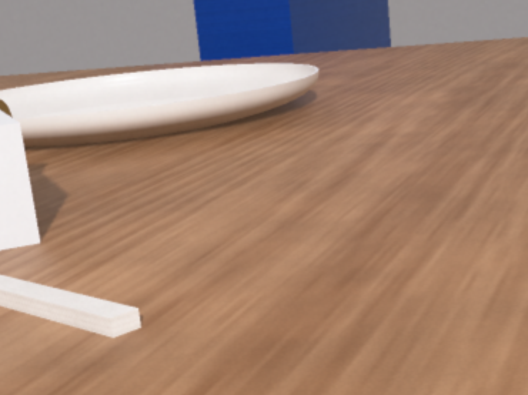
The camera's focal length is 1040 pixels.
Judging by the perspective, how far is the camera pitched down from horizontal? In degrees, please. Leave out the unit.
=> 11
